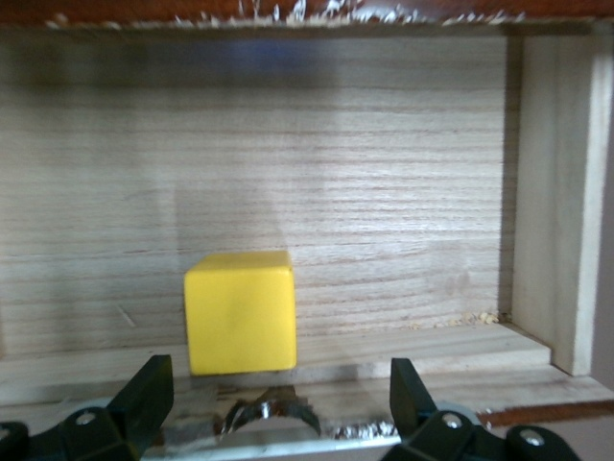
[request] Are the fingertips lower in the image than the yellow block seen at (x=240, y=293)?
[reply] yep
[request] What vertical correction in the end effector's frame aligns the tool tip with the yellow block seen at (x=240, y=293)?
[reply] up 3.2 cm
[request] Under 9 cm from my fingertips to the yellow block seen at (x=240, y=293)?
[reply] yep
